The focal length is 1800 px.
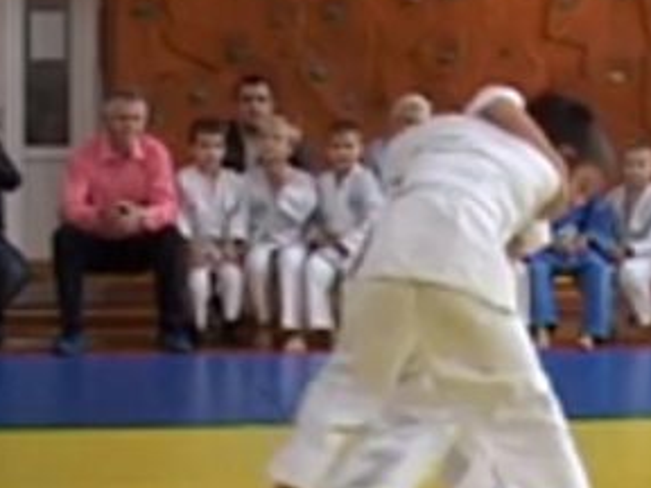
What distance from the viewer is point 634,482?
5.22m

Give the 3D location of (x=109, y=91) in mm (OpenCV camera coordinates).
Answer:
(-1381, -977, 11716)

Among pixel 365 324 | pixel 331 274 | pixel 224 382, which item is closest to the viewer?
pixel 365 324

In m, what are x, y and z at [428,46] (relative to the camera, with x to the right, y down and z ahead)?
(0.67, -1.29, 11.80)

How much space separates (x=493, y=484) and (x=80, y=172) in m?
4.75

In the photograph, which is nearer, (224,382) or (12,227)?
(224,382)

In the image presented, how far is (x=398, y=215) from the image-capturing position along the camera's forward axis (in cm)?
418

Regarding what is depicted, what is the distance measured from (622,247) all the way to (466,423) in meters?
5.26

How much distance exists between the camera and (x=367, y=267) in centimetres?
419

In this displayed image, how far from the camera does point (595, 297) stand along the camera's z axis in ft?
29.6

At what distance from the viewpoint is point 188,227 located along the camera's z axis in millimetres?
8909

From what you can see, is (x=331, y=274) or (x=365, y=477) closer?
(x=365, y=477)

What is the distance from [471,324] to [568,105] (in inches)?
25.6

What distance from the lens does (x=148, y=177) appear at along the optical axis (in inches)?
343

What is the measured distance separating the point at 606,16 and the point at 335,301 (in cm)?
414

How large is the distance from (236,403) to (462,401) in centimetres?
274

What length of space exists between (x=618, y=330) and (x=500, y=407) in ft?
17.9

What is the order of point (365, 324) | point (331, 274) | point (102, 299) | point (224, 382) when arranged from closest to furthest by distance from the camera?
point (365, 324) < point (224, 382) < point (331, 274) < point (102, 299)

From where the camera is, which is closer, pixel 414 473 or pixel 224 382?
pixel 414 473

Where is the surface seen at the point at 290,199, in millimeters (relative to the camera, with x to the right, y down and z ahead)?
(-170, -216, 8891)

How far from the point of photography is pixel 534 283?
356 inches

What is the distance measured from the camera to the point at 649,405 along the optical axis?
6780mm

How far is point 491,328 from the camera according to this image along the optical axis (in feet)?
13.4
